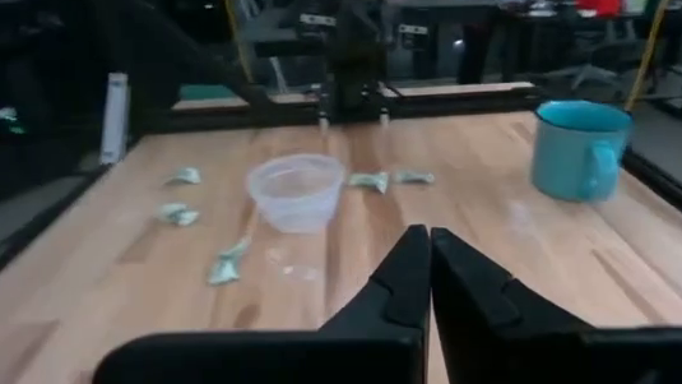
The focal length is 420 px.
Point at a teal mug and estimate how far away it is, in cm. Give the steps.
Pixel: (561, 169)
Edges: (534, 147), (620, 154)
Apparent size = √((620 − 534)² + (154 − 147)²) = 86 px
Actual size ≈ 9.5 cm
Distance = focal length × actual size / apparent size = 420 × 9.5 / 86 = 46.4 cm
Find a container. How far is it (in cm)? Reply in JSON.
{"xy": [295, 183], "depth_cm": 51.2}
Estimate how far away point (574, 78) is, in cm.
325.1
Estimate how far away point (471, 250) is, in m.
0.090
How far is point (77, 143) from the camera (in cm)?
70.6
